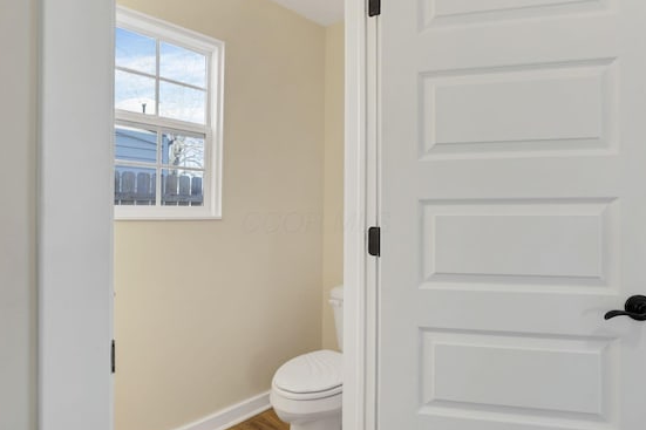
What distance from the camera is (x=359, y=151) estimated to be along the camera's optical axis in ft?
4.33

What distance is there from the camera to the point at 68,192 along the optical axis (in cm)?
57

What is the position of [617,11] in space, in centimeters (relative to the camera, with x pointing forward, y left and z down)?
(107, -78, -54)

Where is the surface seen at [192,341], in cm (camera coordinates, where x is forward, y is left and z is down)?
(204, 68, 66)

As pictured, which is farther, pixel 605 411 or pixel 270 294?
pixel 270 294

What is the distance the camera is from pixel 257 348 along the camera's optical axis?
2.36 metres

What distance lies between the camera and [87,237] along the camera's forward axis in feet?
1.93

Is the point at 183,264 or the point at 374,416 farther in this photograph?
the point at 183,264

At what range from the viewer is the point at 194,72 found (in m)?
2.12

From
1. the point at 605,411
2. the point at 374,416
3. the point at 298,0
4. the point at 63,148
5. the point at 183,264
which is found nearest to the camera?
the point at 63,148

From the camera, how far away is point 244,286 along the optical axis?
2.29m

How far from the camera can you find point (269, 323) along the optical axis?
242 centimetres

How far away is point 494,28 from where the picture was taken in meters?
1.14

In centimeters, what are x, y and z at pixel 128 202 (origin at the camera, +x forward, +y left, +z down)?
(186, 93, -6)

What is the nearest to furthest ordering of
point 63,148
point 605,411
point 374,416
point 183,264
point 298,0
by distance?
point 63,148 < point 605,411 < point 374,416 < point 183,264 < point 298,0

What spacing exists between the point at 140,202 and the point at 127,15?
2.81 feet

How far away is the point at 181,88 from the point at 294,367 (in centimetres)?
157

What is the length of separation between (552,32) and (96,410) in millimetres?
1369

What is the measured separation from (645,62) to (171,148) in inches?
75.2

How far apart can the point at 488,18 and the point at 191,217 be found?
1577mm

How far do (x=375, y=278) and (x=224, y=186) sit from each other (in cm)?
120

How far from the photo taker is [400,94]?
1212 millimetres
